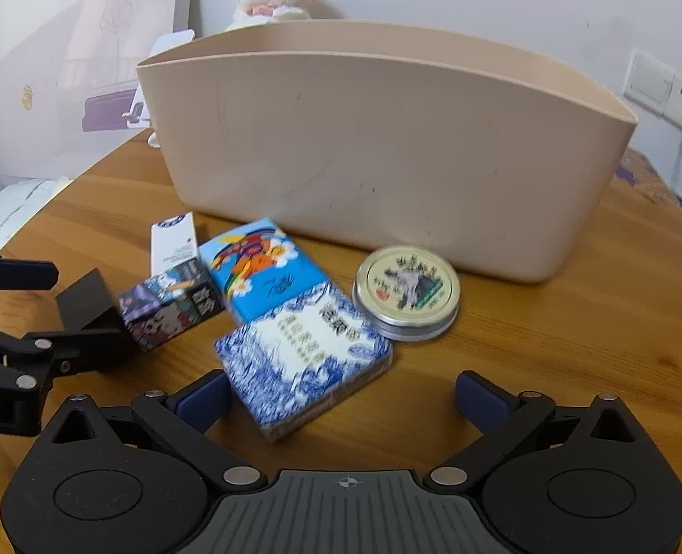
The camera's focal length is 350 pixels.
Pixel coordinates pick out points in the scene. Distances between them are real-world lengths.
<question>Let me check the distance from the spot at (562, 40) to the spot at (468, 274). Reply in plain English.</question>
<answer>Close to 482 millimeters.</answer>
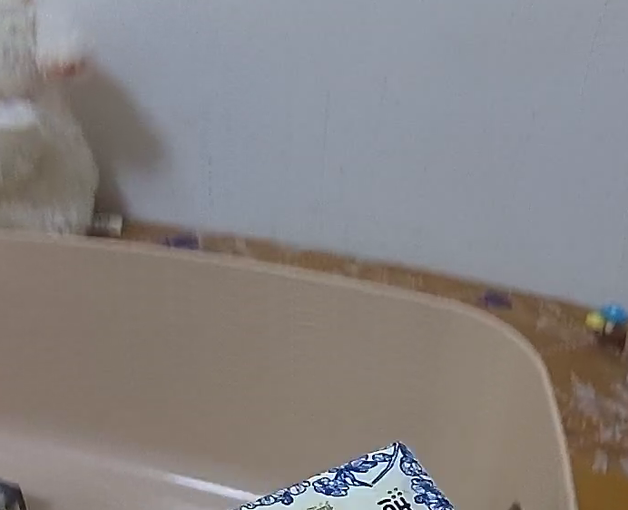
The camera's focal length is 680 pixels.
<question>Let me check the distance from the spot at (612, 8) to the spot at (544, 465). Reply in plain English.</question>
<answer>Close to 353 millimeters.</answer>
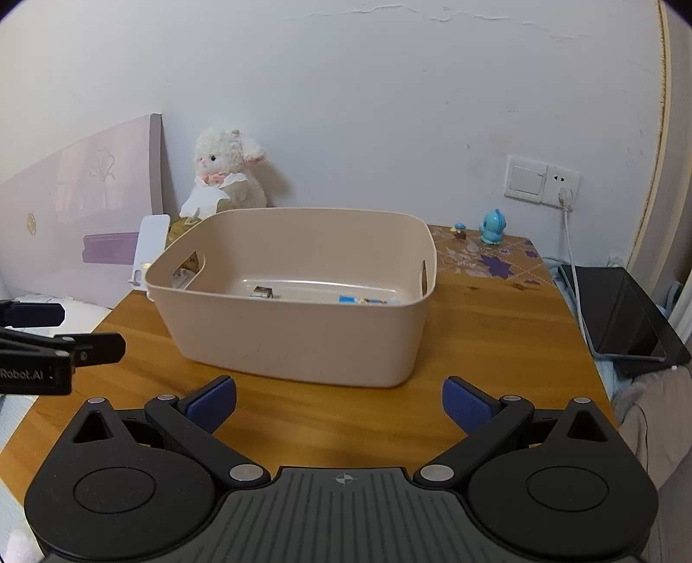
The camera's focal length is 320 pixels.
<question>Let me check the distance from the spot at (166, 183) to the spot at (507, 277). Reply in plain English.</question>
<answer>Close to 815 millimeters.</answer>
